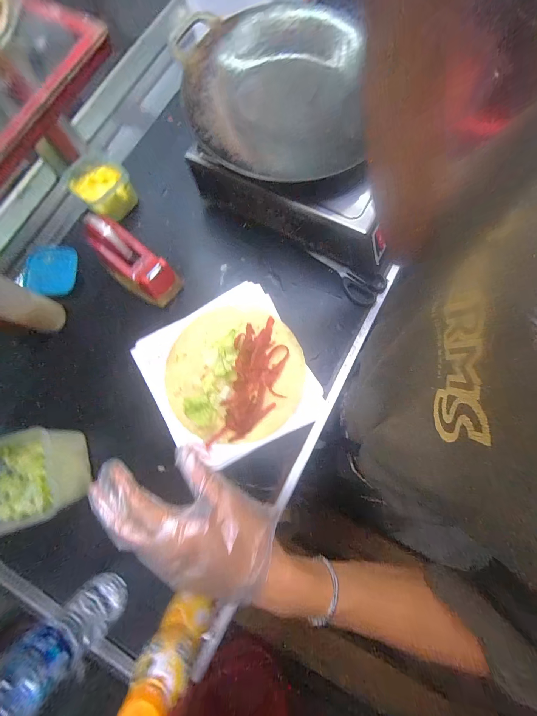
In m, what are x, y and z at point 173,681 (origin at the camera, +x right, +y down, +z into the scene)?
(-0.101, 0.347, 0.298)

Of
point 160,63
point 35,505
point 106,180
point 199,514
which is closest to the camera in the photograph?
point 199,514

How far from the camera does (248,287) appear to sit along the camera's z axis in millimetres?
531

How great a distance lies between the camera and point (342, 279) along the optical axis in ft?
1.707

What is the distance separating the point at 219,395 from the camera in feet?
1.581

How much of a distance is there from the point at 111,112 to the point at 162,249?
317mm

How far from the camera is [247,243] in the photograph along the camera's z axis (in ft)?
1.797

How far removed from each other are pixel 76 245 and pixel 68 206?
88mm

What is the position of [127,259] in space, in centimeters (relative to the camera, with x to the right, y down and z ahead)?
(-24.2, -17.0, 47.8)

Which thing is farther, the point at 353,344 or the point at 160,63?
the point at 160,63

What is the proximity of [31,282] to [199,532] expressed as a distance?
0.589 m

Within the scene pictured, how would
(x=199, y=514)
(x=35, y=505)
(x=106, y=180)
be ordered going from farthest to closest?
(x=106, y=180) → (x=35, y=505) → (x=199, y=514)

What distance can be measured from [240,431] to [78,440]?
0.975 feet

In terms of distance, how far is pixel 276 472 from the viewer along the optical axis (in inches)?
18.59

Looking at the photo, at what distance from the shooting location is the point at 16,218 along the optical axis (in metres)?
0.595

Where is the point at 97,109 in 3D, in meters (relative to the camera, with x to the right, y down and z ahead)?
(-0.362, -0.529, 0.587)

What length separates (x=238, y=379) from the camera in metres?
0.485

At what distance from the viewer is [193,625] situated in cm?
35.3

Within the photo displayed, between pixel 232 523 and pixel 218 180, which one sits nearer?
pixel 232 523

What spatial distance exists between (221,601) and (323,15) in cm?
98.3

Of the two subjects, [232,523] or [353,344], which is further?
[353,344]

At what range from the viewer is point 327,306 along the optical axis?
51.6 centimetres

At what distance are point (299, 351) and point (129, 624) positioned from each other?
0.509 m
